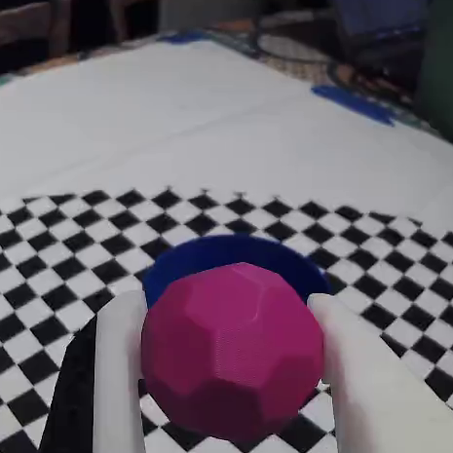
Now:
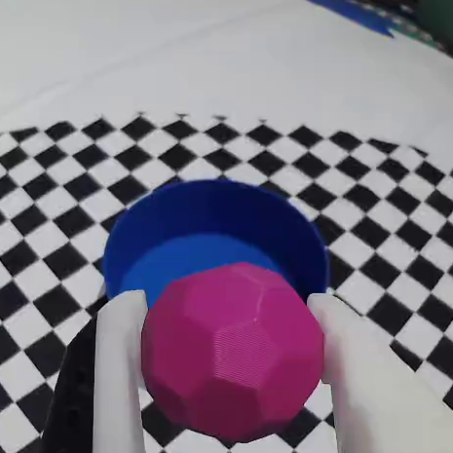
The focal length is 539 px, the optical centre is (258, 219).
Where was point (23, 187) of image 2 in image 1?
[63, 242]
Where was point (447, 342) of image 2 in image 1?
[439, 372]
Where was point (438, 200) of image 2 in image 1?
[431, 260]
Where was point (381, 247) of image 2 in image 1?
[379, 298]
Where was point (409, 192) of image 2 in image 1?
[405, 254]
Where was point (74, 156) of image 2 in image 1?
[109, 219]
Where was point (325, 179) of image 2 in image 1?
[331, 244]
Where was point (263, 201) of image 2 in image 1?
[276, 253]
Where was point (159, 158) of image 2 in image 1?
[185, 224]
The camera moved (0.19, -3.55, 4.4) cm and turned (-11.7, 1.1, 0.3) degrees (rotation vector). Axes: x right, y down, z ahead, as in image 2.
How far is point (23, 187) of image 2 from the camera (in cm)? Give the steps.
Same point in image 1: (63, 242)
Lens distortion: too large to triangulate
Depth by eye ≈ 30.4 cm
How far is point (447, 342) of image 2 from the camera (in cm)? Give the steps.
Same point in image 1: (439, 372)
Lens distortion: too large to triangulate
Depth by eye ≈ 26.0 cm
